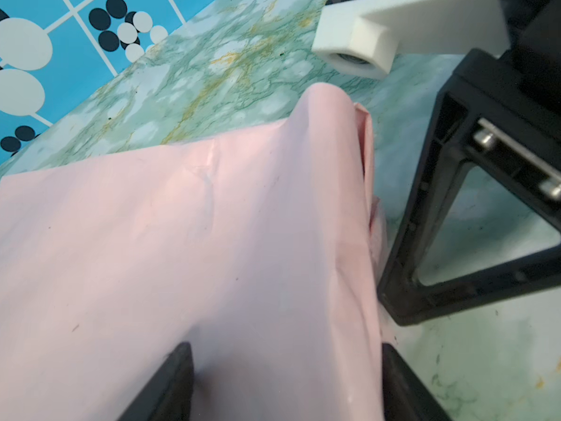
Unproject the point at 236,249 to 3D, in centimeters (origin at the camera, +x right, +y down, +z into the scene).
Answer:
(-1.5, 1.2, 11.3)

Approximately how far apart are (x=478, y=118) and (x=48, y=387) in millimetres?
160

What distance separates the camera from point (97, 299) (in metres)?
0.125

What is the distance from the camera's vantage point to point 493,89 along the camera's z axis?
0.084 meters

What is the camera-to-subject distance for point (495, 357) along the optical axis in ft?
0.449

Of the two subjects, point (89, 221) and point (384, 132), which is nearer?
point (89, 221)

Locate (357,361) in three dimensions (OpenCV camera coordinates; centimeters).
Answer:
(1.8, 3.1, 7.4)

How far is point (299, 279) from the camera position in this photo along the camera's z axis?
3.52 inches

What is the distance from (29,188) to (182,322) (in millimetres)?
118

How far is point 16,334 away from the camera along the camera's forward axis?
0.418ft

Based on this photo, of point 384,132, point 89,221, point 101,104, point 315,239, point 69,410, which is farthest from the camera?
point 101,104

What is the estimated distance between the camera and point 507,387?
0.131 metres

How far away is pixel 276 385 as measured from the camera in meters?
0.084

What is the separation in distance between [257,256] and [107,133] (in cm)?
29.9

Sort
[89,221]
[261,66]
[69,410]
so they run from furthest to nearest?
[261,66] → [89,221] → [69,410]

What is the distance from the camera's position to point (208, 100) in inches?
11.68

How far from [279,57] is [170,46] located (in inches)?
6.81

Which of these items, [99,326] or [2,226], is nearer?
[99,326]

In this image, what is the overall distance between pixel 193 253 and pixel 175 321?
22mm

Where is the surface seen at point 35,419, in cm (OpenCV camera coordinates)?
(-8.0, 6.3, 11.1)

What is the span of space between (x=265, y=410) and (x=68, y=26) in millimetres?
467

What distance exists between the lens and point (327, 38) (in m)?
0.130

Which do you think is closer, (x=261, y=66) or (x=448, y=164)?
(x=448, y=164)
